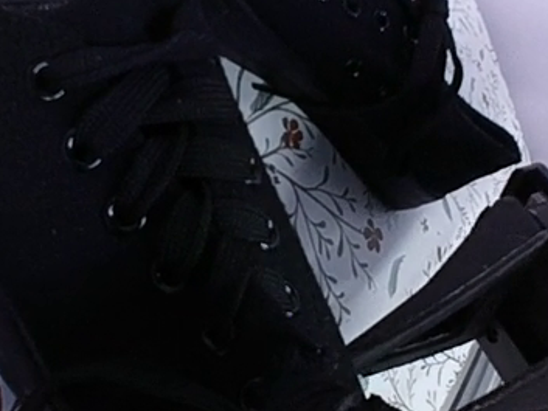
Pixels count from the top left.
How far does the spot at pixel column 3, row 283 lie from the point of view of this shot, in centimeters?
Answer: about 9.6 cm
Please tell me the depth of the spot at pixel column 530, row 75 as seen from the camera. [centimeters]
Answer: about 64.3 cm
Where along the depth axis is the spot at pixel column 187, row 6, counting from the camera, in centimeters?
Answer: about 12.7 cm
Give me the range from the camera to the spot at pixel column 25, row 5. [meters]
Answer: about 0.098 m
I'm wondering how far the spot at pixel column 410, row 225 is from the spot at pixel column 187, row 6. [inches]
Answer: about 8.5 in
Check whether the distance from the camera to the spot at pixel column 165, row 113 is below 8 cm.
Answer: no
